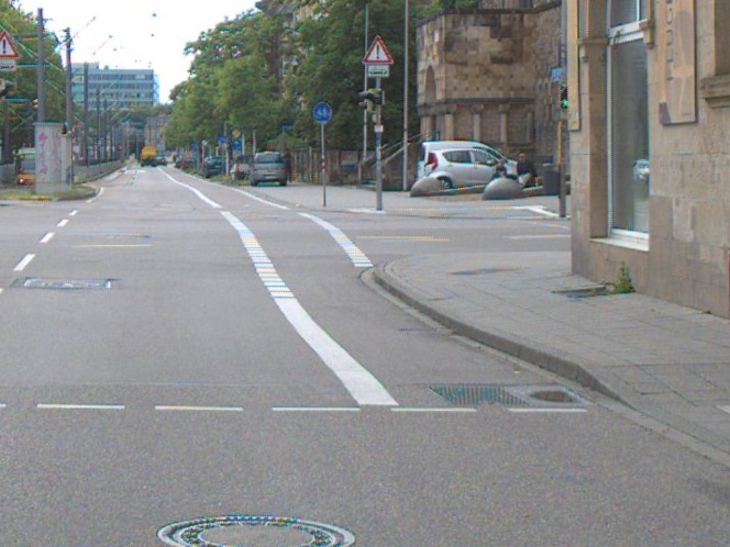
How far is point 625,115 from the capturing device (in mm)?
19914

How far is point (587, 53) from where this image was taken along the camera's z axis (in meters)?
19.8

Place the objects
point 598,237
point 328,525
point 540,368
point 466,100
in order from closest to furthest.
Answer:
point 328,525 → point 540,368 → point 598,237 → point 466,100

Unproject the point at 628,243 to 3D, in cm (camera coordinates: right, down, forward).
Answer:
(268, -31, 1860)

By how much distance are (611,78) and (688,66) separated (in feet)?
11.5

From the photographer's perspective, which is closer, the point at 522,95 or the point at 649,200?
the point at 649,200

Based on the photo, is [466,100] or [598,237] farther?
[466,100]

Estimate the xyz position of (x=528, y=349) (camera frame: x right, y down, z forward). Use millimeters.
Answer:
(1270, 563, 14229)

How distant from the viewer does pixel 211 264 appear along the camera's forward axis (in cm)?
2440

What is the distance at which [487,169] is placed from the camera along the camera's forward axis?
63.3 metres

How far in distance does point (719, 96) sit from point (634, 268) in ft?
10.4

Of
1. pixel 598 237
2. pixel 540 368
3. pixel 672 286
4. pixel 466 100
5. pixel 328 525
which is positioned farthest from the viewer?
pixel 466 100

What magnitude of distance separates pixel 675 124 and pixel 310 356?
193 inches

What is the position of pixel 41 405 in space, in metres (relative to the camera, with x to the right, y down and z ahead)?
(-1.92, 0.75, 10.48)

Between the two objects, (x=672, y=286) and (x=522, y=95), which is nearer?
(x=672, y=286)

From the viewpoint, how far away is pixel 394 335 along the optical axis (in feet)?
52.1

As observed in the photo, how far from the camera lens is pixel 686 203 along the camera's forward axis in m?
16.6

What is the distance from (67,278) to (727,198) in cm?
933

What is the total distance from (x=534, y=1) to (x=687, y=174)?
5517 centimetres

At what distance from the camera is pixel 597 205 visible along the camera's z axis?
785 inches

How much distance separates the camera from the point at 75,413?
10.2 metres

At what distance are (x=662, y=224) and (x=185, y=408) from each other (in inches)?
308

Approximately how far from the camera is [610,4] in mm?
19783
